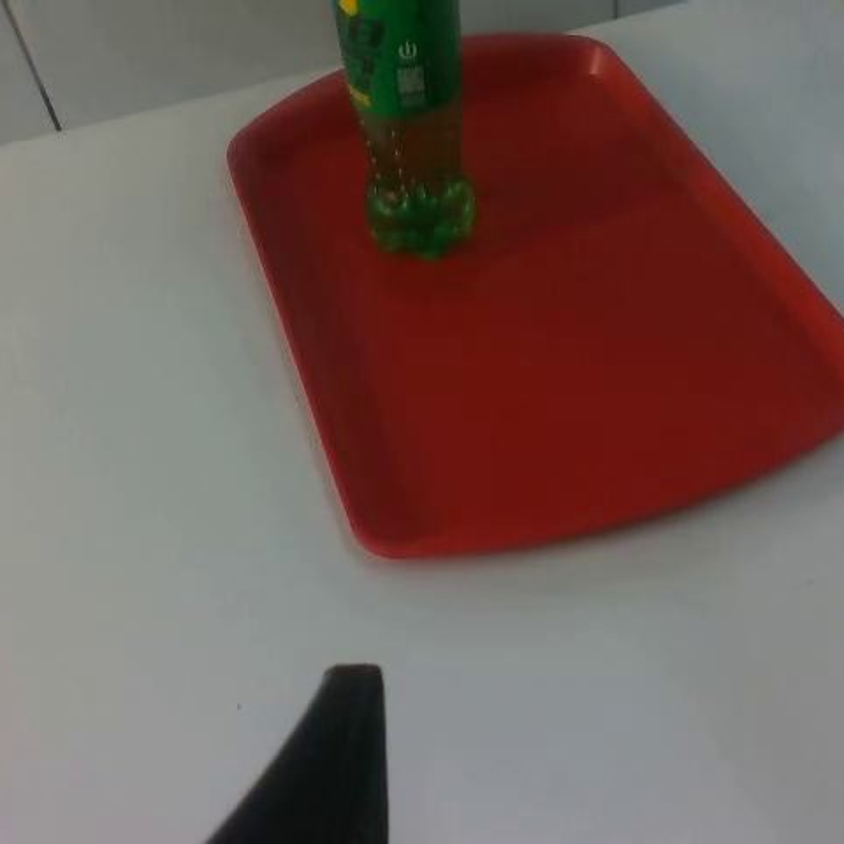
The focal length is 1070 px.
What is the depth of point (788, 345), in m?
0.530
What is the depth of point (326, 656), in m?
0.449
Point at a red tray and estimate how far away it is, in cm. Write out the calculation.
Location: (623, 352)
Edge pixels: (297, 362), (748, 209)
Apparent size = √((748 − 297)² + (362 − 209)²) = 476 px
Real size ≈ 25.7 cm
Distance from the camera = focal length × real size ÷ apparent size = 1070 × 25.7 ÷ 476 = 57.8 cm
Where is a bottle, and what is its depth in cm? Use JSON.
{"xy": [400, 44], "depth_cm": 49.0}
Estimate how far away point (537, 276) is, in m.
0.580
